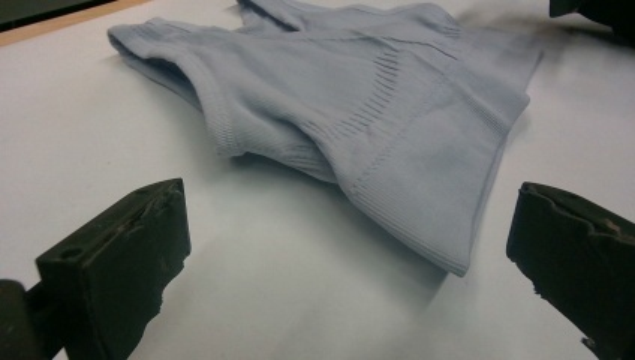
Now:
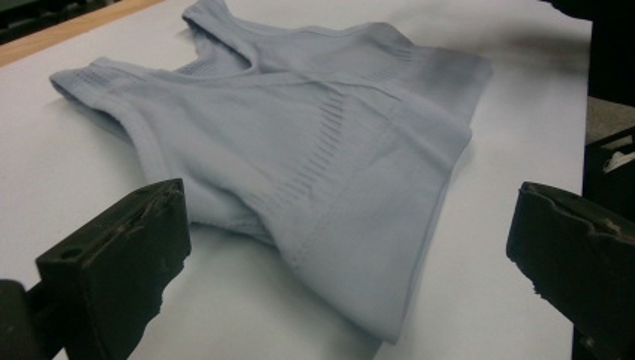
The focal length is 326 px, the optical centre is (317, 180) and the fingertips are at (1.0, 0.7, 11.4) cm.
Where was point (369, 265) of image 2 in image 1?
[431, 200]
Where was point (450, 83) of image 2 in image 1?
[501, 57]
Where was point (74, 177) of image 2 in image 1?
[125, 119]
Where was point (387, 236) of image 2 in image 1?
[447, 178]
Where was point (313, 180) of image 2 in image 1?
[370, 121]
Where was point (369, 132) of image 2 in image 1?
[424, 85]
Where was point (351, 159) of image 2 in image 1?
[407, 106]
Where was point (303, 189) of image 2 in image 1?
[360, 127]
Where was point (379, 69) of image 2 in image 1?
[429, 39]
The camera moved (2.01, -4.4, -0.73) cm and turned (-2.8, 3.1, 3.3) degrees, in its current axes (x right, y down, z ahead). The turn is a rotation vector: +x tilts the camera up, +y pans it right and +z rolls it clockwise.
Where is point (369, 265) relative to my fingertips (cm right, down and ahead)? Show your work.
In image 1: (431, 200)
Lens distortion: small
Without the rotation = (431, 200) rotated by (2.8, -3.1, -3.3) degrees = (412, 178)
Parallax in y = 178 - 265 = -87 px
Pixels from centre = 178 - 180 = -2 px
Depth = (focal length * move down - pixels from centre * move ahead) / parallax = (326 * (-4.4) - (-2) * (-0.73)) / (-87) = (-1434.4 - 1.46) / (-87) = -1435.86 / (-87) = 16.5 cm
Right of the camera = (x - centre x) * depth / focal length = (369 - 317) * 16.5 / 326 = 2.6 cm
Down from the camera = (y - centre y) * depth / focal length = (265 - 180) * 16.5 / 326 = 4.3 cm
Offset = (right, down, depth) - fingertips = (2.6, 4.3, 16.5) - (1.0, 0.7, 11.4) = (1.6, 3.6, 5.1) cm
Is that point where the fingertips would close? no
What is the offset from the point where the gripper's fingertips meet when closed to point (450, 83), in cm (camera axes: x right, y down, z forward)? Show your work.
In image 1: (501, 57)
Lens distortion: small
Without the rotation = (501, 57) rotated by (2.8, -3.1, -3.3) degrees = (474, 32)
Parallax in y = 32 - 83 = -51 px
Pixels from centre = 32 - 180 = -148 px
Depth = (focal length * move down - pixels from centre * move ahead) / parallax = (326 * (-4.4) - (-148) * (-0.73)) / (-51) = (-1434.4 - 108.04) / (-51) = -1542.44 / (-51) = 30.2 cm
Right of the camera = (x - centre x) * depth / focal length = (450 - 317) * 30.2 / 326 = 12.3 cm
Down from the camera = (y - centre y) * depth / focal length = (83 - 180) * 30.2 / 326 = -9.0 cm
Offset = (right, down, depth) - fingertips = (12.3, -9.0, 30.2) - (1.0, 0.7, 11.4) = (11.3, -9.7, 18.8) cm
Is that point where the fingertips would close? no
